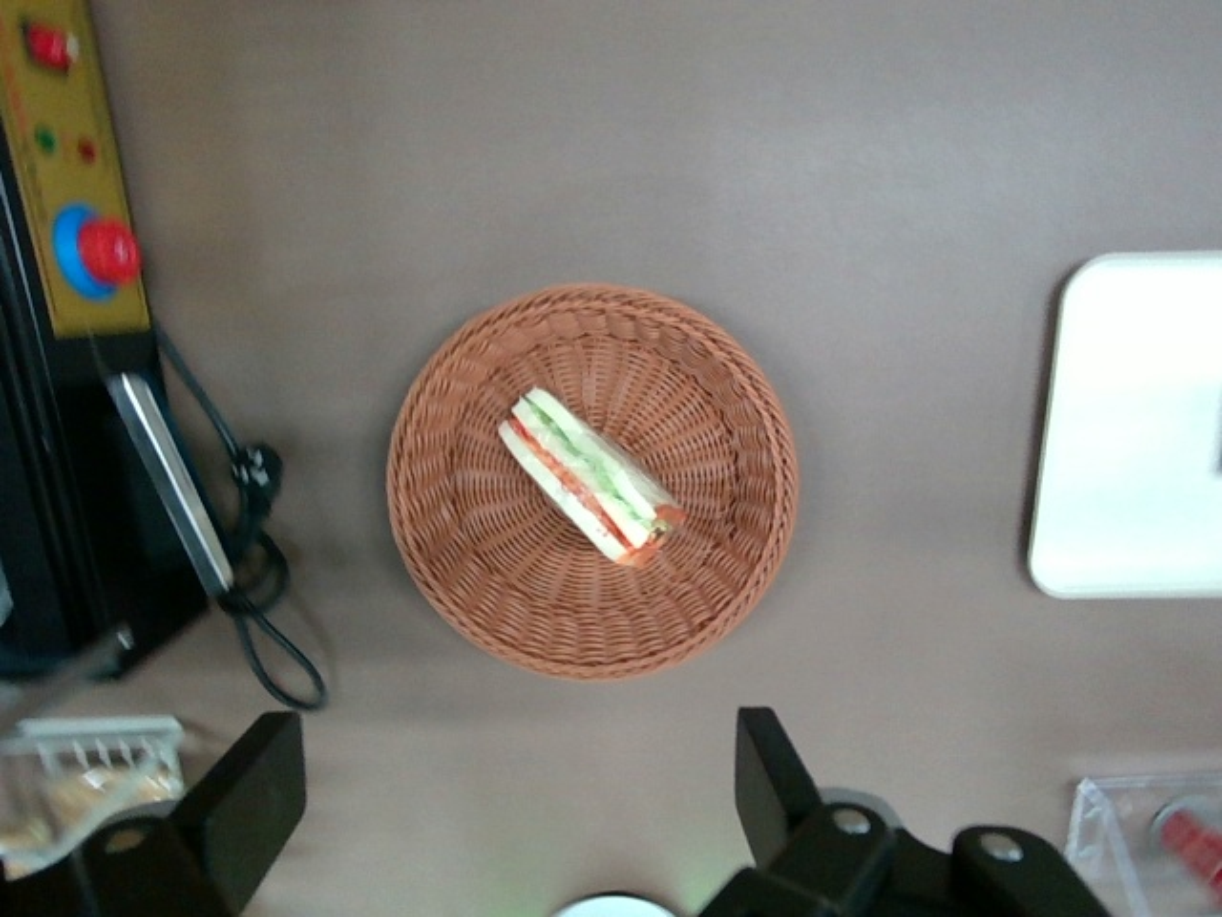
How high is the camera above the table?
56.9 centimetres.
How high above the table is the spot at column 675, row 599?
2.4 centimetres.
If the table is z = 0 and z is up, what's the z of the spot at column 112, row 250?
6.7 centimetres.
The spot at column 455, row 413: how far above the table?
2.0 centimetres.
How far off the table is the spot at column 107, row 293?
6.3 centimetres.
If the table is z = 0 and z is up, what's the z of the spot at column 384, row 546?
0.0 centimetres.
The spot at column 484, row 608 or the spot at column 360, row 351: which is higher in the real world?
The spot at column 484, row 608.
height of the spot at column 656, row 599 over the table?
1.9 centimetres.
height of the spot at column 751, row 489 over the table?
3.3 centimetres.
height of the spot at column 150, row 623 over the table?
8.3 centimetres.
